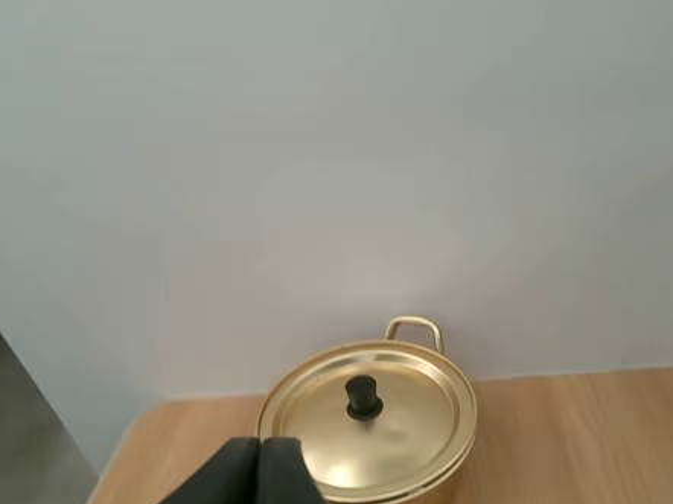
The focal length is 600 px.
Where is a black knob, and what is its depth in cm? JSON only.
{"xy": [363, 396], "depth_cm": 43.8}
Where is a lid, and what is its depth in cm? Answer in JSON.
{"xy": [396, 433], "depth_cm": 42.9}
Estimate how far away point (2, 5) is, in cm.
41.5
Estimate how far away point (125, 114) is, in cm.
45.5
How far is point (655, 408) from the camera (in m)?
0.493
